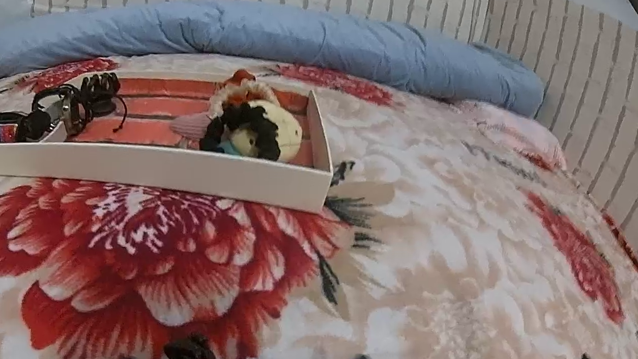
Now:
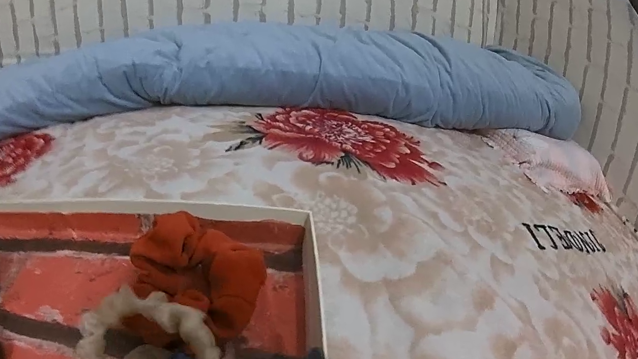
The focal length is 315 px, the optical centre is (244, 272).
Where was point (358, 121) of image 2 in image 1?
[349, 78]
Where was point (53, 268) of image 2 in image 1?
[158, 102]
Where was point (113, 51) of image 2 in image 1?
[171, 8]
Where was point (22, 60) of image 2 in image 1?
[70, 10]
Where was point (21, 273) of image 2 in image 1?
[133, 104]
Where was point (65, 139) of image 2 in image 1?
[129, 63]
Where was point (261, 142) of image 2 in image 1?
[280, 76]
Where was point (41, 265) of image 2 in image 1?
[148, 101]
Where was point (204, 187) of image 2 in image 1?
hidden
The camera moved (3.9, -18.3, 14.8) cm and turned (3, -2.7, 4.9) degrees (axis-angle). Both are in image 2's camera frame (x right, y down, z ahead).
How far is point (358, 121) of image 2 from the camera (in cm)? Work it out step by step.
In image 1: (349, 78)
Lens distortion: too large to triangulate
Depth ~ 45.8 cm
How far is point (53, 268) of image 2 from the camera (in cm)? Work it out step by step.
In image 1: (158, 102)
Lens distortion: too large to triangulate
Depth ~ 21.2 cm
